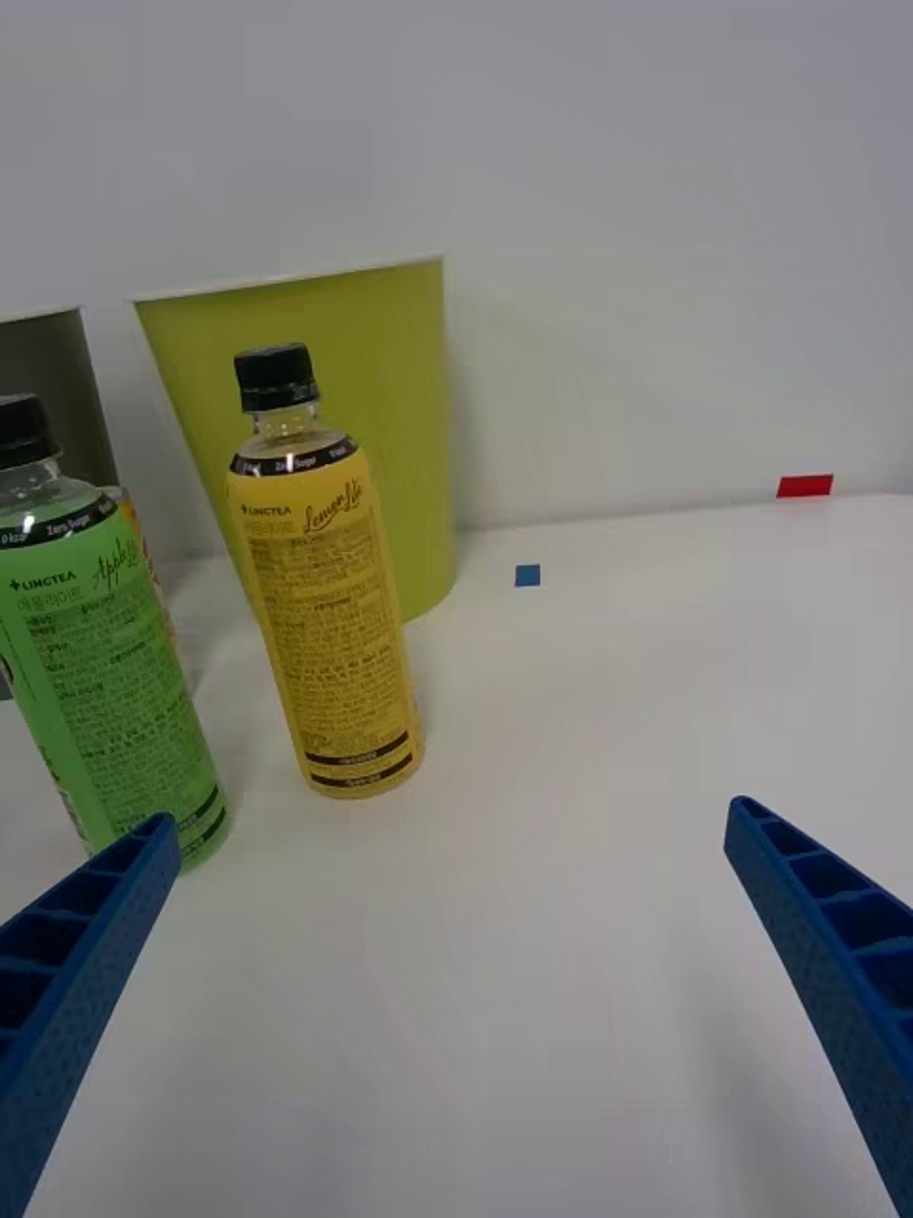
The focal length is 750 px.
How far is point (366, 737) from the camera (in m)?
0.348
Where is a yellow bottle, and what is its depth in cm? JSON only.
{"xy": [324, 609], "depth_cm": 31.4}
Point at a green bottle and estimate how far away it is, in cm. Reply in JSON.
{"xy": [103, 686], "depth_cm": 28.3}
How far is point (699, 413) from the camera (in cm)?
61.5
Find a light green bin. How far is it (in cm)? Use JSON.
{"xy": [360, 343], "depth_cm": 42.2}
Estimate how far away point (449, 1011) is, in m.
0.259
